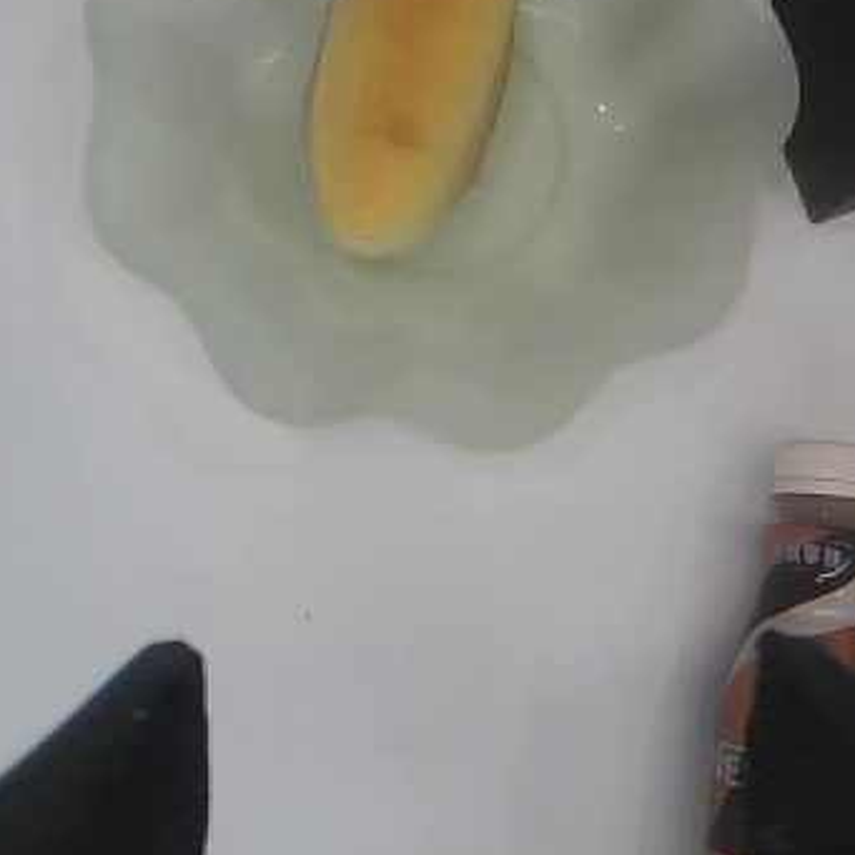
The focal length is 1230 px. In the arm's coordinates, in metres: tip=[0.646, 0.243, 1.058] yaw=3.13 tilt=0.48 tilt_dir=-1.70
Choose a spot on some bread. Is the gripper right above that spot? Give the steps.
Bread: at (407, 91)
Going straight down, the gripper lands at: (409, 596)
Error right in the image ≈ -0.003 m
Error up in the image ≈ 0.149 m
Image right, in the arm's axes = (cos(yaw), sin(yaw)) = (cos(3.13), sin(3.13)) = (-1.000, 0.012)
Image up, in the arm's axes = (-sin(yaw), cos(yaw)) = (-0.012, -1.000)
Move = error right * image right + error up * image up = -0.003 * (-1.000, 0.012) + 0.149 * (-0.012, -1.000) = (0.001, -0.149) m
New position = tip + move = (0.646, 0.243) + (0.001, -0.149) = (0.647, 0.094) m
Distance to move = sqrt(0.001^2 + (-0.149)^2) = 0.149 m
Lined up (within 0.02 m)? 0.149 >= 0.02, so no
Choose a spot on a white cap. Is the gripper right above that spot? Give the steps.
White cap: at (813, 467)
Going straight down, the gripper lands at: (409, 596)
Error right in the image ≈ 0.125 m
Error up in the image ≈ 0.042 m
Image right, in the arm's axes = (cos(yaw), sin(yaw)) = (cos(3.13), sin(3.13)) = (-1.000, 0.012)
Image up, in the arm's axes = (-sin(yaw), cos(yaw)) = (-0.012, -1.000)
Move = error right * image right + error up * image up = 0.125 * (-1.000, 0.012) + 0.042 * (-0.012, -1.000) = (-0.126, -0.041) m
New position = tip + move = (0.646, 0.243) + (-0.126, -0.041) = (0.520, 0.202) m
Distance to move = sqrt((-0.126)^2 + (-0.041)^2) = 0.133 m
Lined up (within 0.02 m)? 0.133 >= 0.02, so no
